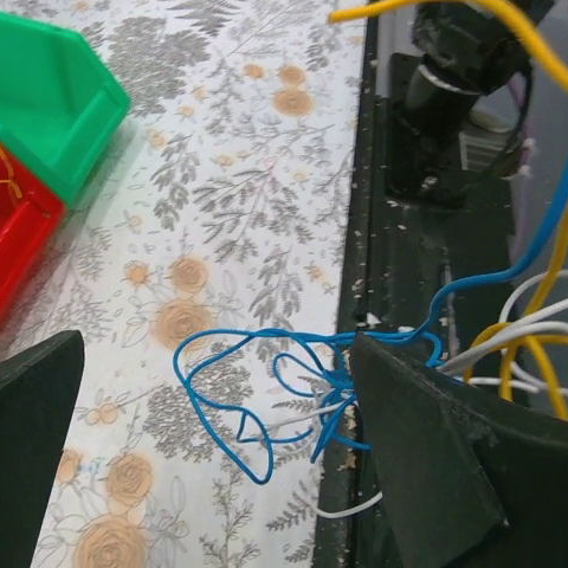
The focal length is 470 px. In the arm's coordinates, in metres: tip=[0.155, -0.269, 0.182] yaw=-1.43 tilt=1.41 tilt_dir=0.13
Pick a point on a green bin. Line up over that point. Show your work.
Green bin: at (30, 79)
Spot straight below the gripper: (198, 448)
Error right in the image: about -0.156 m
Error up in the image: about 0.291 m
Image right, in the arm's axes = (cos(yaw), sin(yaw)) = (cos(-1.43), sin(-1.43)) = (0.140, -0.990)
Image up, in the arm's axes = (-sin(yaw), cos(yaw)) = (0.990, 0.140)
Move = error right * image right + error up * image up = -0.156 * (0.140, -0.990) + 0.291 * (0.990, 0.140) = (0.266, 0.195) m
Target = tip + move = (0.155, -0.269) + (0.266, 0.195) = (0.421, -0.074) m
Distance to move = sqrt(0.266^2 + 0.195^2) = 0.330 m
Lined up before the move (within 0.02 m)? 0.330 >= 0.02, so no
